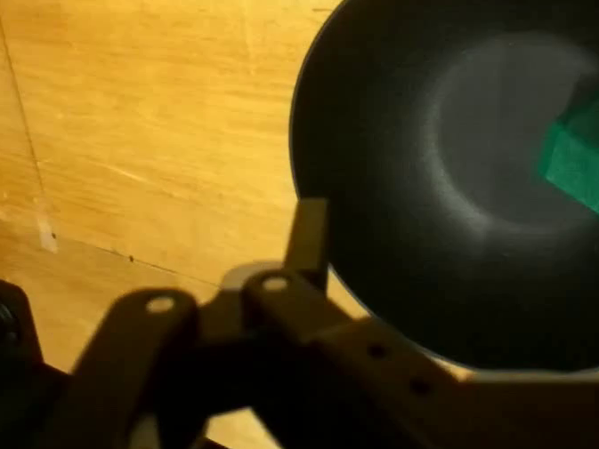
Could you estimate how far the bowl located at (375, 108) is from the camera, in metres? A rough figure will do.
Roughly 0.30 metres.
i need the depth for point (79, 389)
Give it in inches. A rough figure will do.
Point (79, 389) sits about 4 inches away.
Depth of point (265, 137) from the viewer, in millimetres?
Depth: 378 millimetres.
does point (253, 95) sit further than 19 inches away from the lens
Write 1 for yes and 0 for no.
0
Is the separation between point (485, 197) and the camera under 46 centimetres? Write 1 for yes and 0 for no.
1
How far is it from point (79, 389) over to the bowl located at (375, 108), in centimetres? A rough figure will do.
About 23 centimetres apart.
